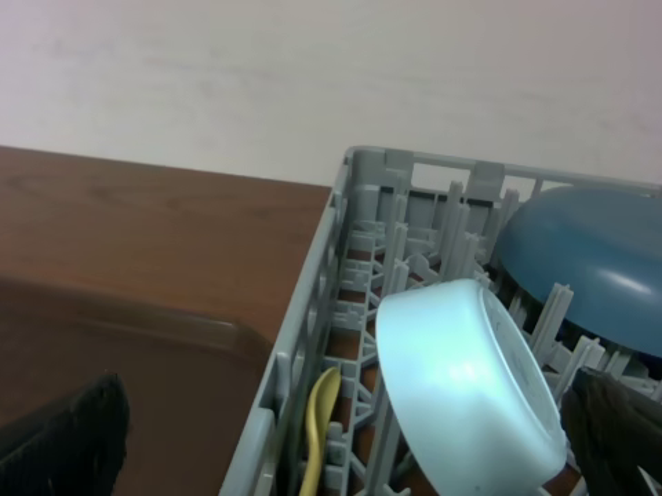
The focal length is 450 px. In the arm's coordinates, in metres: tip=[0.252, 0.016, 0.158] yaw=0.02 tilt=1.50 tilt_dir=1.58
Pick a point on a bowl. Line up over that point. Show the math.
Bowl: at (469, 393)
Going straight down, the gripper lands: below the image
Error right in the image ≈ 0.057 m
Error up in the image ≈ 0.064 m
Image right, in the arm's axes = (cos(yaw), sin(yaw)) = (cos(0.02), sin(0.02)) = (1.000, 0.020)
Image up, in the arm's axes = (-sin(yaw), cos(yaw)) = (-0.020, 1.000)
Move = error right * image right + error up * image up = 0.057 * (1.000, 0.020) + 0.064 * (-0.020, 1.000) = (0.056, 0.065) m
Target = tip + move = (0.252, 0.016) + (0.056, 0.065) = (0.308, 0.081) m
Distance to move = sqrt(0.056^2 + 0.065^2) = 0.086 m
Lined up already (within 0.02 m)? 0.086 >= 0.02, so no
